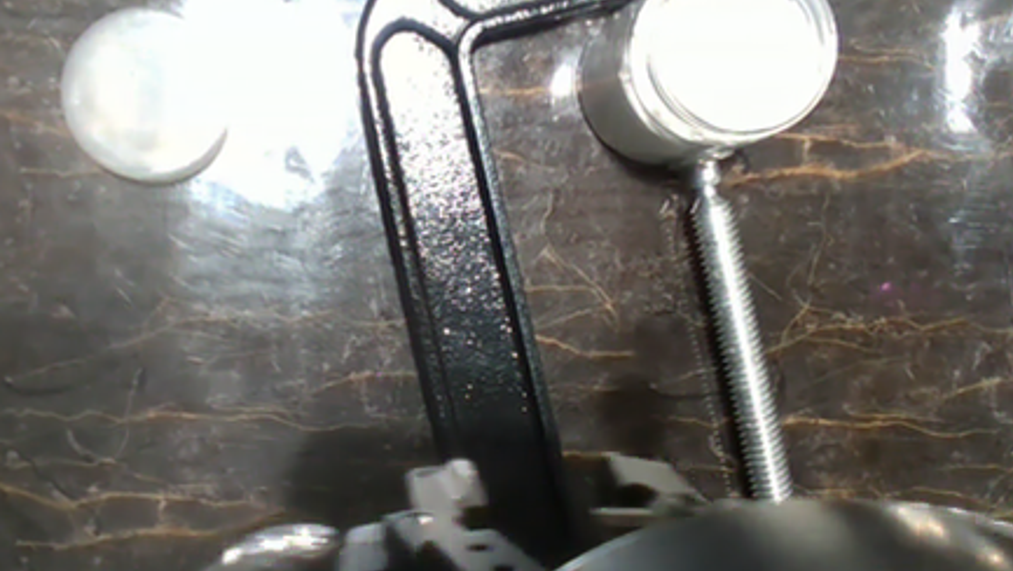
Estimate the lid seen at (x=143, y=94)'s real width, not how big it looks in the image.
The lid seen at (x=143, y=94) is approximately 0.062m in width.
how far is it the jar seen at (x=710, y=54) to the lid seen at (x=143, y=94)
From the jar seen at (x=710, y=54) to the lid seen at (x=143, y=94) it is 0.204m.
